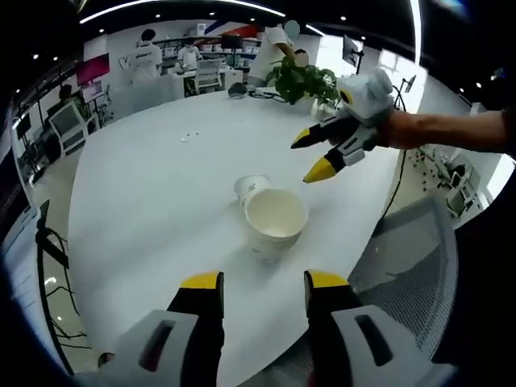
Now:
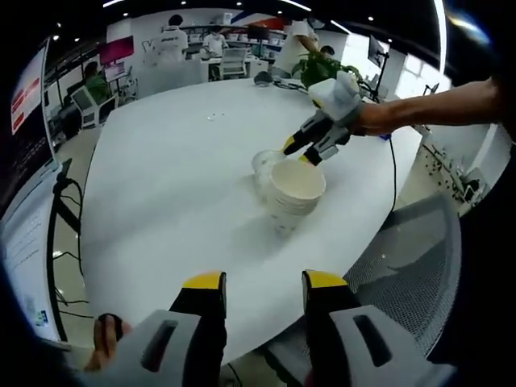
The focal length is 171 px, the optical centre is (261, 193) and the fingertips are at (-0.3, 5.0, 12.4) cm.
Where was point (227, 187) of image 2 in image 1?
[212, 215]
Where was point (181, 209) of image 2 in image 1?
[165, 243]
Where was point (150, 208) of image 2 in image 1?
[134, 244]
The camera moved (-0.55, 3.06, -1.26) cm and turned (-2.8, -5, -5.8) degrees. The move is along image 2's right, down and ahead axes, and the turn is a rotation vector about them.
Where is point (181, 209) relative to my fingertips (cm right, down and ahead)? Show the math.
Same point in image 1: (165, 243)
Lens distortion: too large to triangulate
Estimated depth ≈ 29.1 cm
Right of the camera ≈ -14.9 cm
Down from the camera ≈ 3.0 cm
From the fingertips = (right, down, depth) - fingertips = (-14.9, 3.0, 29.1) - (-0.3, 5.0, 12.4) = (-14.6, -2.0, 16.7) cm
Between the fingers? no
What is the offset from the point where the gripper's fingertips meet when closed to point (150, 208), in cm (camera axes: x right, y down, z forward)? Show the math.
Same point in image 1: (134, 244)
Lens distortion: too large to triangulate
Estimated depth ≈ 28.2 cm
Right of the camera ≈ -21.8 cm
Down from the camera ≈ 3.0 cm
From the fingertips = (right, down, depth) - fingertips = (-21.8, 3.0, 28.2) - (-0.3, 5.0, 12.4) = (-21.5, -2.0, 15.8) cm
Between the fingers? no
